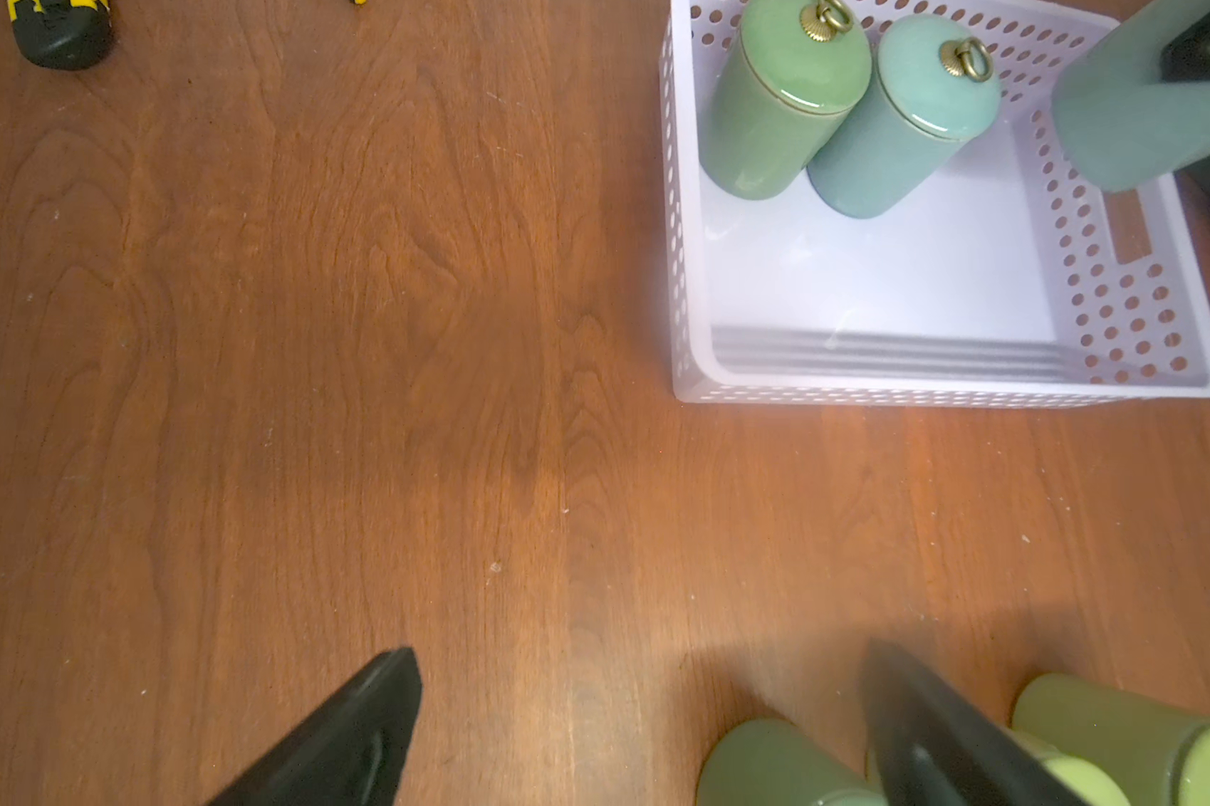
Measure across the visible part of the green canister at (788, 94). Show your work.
Real span ≈ 7.3 cm
Edge pixels: (724, 68), (845, 118)
Span in the image = √((845 - 724)² + (118 - 68)²) = 131 px
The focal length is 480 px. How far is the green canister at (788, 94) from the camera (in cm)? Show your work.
Depth = focal length × real span / span in the image = 480 × 7.3 / 131 = 26.7 cm
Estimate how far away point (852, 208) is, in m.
0.34
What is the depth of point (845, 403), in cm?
31.7
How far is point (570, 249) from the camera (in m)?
0.30
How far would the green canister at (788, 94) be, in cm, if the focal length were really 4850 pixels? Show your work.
Depth = focal length × real span / span in the image = 4850 × 7.3 / 131 = 270.3 cm
